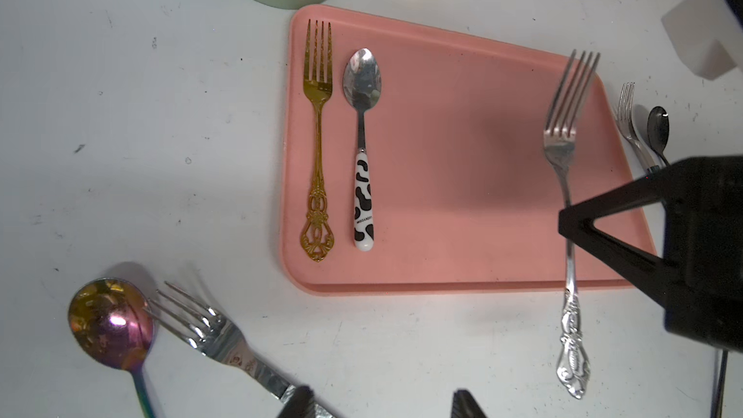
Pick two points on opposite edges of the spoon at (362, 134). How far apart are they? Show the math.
Actual size ≈ 18.0 cm
Edge pixels: (362, 49), (362, 250)
Size in pixels = 250 − 49 = 201 px
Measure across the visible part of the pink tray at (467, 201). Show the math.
Actual size ≈ 27.0 cm
Edge pixels: (422, 291), (424, 26)
Size in pixels = √((424 − 422)² + (291 − 26)²) = 265 px
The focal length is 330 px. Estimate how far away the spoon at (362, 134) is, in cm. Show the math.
Distance from the camera = focal length × actual size ÷ size in pixels = 330 × 18.0 ÷ 201 = 29.6 cm
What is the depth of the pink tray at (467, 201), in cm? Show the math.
Distance from the camera = focal length × actual size ÷ size in pixels = 330 × 27.0 ÷ 265 = 33.6 cm
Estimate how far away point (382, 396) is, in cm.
24.0
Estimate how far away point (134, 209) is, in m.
0.234
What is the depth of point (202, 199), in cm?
24.9
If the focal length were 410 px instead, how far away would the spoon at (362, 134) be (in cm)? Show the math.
Distance from the camera = focal length × actual size ÷ size in pixels = 410 × 18.0 ÷ 201 = 36.7 cm
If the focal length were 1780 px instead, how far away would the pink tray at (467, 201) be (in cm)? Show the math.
Distance from the camera = focal length × actual size ÷ size in pixels = 1780 × 27.0 ÷ 265 = 181.4 cm
